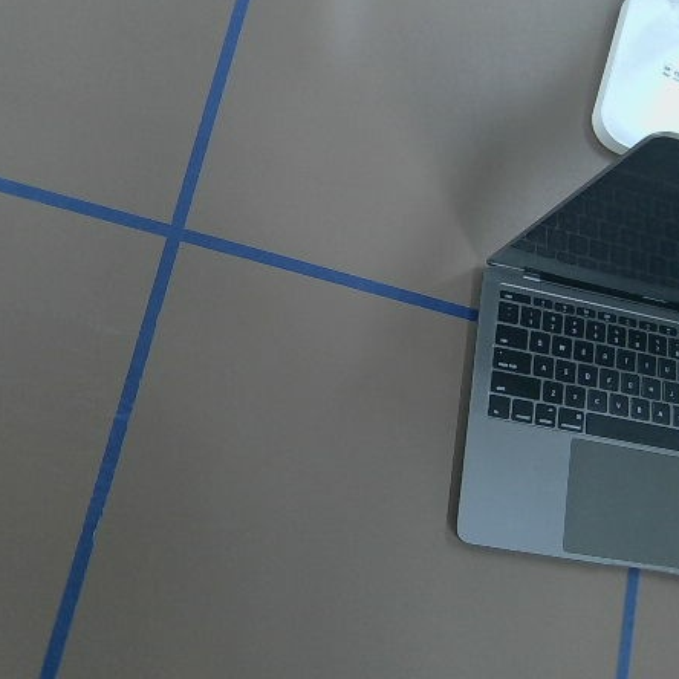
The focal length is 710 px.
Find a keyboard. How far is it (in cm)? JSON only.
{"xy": [595, 372], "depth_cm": 56.9}
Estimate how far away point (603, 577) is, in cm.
54.3
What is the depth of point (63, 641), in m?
0.456
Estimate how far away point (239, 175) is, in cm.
54.2
